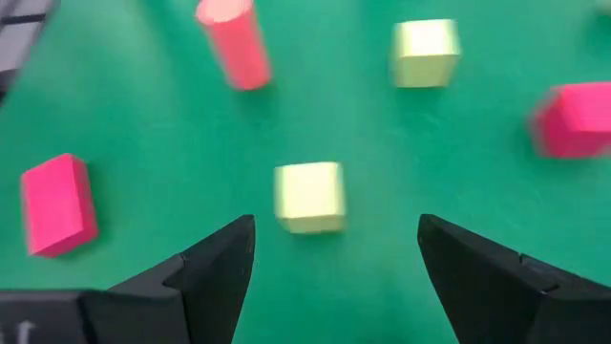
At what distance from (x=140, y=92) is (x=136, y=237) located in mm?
119

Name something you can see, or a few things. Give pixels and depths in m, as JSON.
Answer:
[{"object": "yellow-green cube", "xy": [309, 195], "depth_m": 0.142}]

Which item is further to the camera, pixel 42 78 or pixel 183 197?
pixel 42 78

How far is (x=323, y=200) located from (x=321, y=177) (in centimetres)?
1.1

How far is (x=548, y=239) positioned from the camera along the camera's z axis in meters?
0.16

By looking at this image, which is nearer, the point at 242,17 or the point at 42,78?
the point at 242,17

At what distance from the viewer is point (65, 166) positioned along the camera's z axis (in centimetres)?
19.6

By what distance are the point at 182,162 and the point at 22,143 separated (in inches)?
5.49

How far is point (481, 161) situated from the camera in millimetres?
182

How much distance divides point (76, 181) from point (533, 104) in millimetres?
292

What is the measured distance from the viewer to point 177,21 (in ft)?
0.90

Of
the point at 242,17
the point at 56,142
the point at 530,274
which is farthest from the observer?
the point at 56,142

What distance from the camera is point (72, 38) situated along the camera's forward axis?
0.935ft

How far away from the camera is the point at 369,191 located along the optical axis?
183 mm

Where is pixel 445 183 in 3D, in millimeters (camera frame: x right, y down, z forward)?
(80, 6, 179)

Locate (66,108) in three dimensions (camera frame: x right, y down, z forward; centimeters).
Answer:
(-19.6, -5.3, 24.6)

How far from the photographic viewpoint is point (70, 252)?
19.2cm

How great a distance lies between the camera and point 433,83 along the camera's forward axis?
0.20 metres
